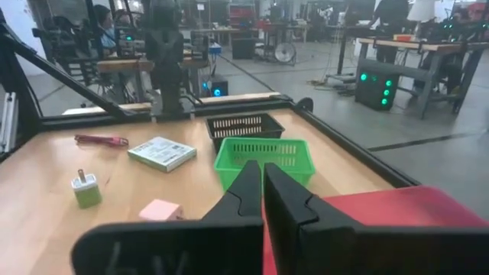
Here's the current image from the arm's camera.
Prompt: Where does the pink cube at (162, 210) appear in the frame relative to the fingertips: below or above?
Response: Below

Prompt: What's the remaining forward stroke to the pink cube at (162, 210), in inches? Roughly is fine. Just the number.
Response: 7

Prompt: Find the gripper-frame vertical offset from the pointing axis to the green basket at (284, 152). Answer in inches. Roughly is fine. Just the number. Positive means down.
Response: 5

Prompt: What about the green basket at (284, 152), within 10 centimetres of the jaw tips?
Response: Nope

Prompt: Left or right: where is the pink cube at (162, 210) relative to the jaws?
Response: left

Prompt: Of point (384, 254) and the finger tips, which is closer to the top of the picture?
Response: The finger tips

